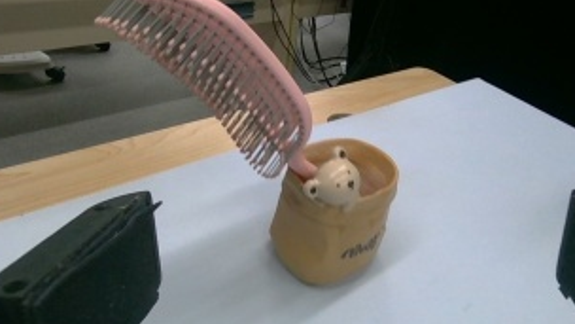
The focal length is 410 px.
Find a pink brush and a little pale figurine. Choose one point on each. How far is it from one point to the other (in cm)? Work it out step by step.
Pink brush: at (176, 23), depth ≈ 17.7 cm
Little pale figurine: at (331, 188), depth ≈ 23.1 cm
Offset across the image ≈ 10.0 cm
Depth offset = 23.1 - 17.7 = 5.4 cm
Straight-line distance = sqrt(offset across the image^2 + depth offset^2) = sqrt(10.0^2 + 5.4^2) = 11.4 cm
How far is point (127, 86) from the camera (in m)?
1.70
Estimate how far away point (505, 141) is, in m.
0.49
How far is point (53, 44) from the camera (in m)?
1.19
